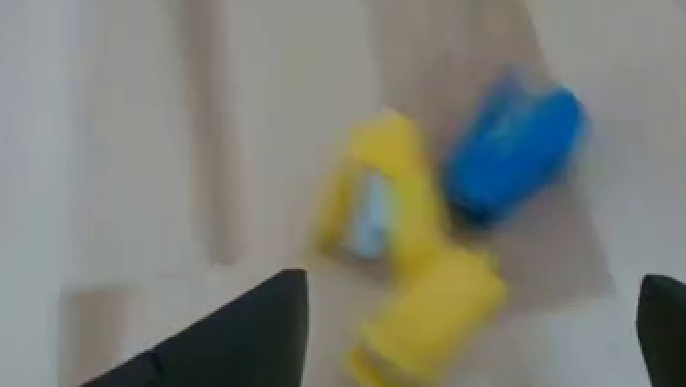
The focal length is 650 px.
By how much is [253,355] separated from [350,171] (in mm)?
79

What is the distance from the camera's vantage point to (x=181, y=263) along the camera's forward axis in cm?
17.1

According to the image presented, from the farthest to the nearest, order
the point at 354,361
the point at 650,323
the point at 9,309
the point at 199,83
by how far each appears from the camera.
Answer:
the point at 199,83, the point at 9,309, the point at 354,361, the point at 650,323

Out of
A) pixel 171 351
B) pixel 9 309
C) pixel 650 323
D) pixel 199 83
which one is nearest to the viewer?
pixel 171 351

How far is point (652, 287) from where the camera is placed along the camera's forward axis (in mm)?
98

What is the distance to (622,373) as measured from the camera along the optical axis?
145 mm

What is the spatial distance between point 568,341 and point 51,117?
15.3 centimetres

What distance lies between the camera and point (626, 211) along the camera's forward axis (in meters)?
0.16

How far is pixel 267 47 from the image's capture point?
7.68 inches

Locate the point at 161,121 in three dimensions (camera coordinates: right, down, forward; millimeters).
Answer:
(-50, -20, 189)

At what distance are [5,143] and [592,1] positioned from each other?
0.17 metres

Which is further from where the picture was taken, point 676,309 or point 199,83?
point 199,83

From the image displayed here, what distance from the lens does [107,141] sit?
18.9 cm

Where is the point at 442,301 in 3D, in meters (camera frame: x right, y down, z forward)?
(0.022, 0.024, 0.141)

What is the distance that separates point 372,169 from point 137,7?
101mm

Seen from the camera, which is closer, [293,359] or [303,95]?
[293,359]

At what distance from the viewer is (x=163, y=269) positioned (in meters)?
0.17

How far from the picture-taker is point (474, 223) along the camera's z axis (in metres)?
0.16

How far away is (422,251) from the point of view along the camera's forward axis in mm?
148

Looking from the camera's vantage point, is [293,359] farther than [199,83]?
No

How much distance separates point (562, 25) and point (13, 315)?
16.7 centimetres

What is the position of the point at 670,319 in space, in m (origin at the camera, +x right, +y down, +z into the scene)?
(0.048, 0.018, 0.090)

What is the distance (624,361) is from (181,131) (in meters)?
0.13
